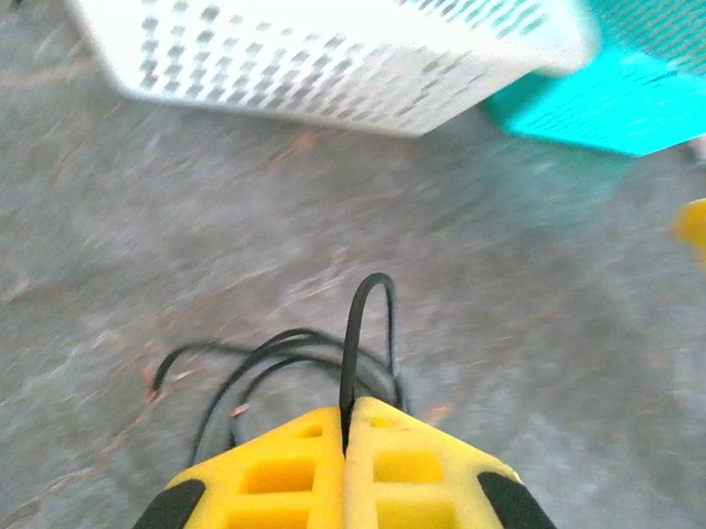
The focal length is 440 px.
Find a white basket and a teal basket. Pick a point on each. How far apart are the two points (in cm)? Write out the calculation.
White basket: pixel (391, 66), depth: about 20.5 cm
Teal basket: pixel (635, 104), depth: about 30.4 cm
Difference in the image plane: about 18.4 cm
Depth difference = 30.4 - 20.5 = 9.9 cm
Total distance = sqrt(difference in the image plane^2 + depth difference^2) = sqrt(18.4^2 + 9.9^2) = 20.9 cm
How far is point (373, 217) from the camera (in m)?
0.255
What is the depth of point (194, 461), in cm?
16.7
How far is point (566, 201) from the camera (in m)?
0.341
